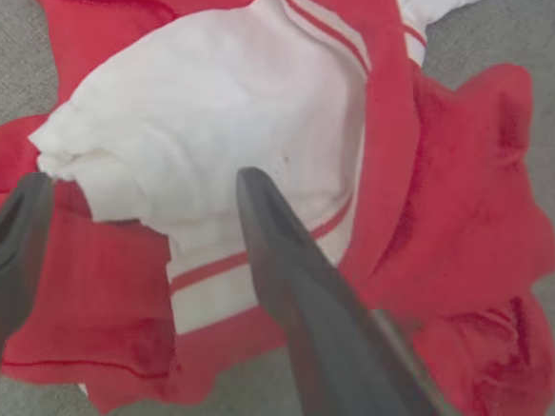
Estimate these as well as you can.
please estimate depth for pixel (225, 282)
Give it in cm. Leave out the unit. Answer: 13.6
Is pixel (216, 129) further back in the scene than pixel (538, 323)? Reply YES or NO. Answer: NO
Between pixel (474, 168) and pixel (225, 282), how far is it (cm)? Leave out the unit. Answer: 7.7
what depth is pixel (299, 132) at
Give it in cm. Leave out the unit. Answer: 14.0
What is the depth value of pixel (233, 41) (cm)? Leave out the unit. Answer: 14.4
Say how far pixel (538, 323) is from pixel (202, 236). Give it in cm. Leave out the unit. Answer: 12.0
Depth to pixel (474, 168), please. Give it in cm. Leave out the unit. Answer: 14.5
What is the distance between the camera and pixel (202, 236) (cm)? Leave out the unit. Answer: 13.4
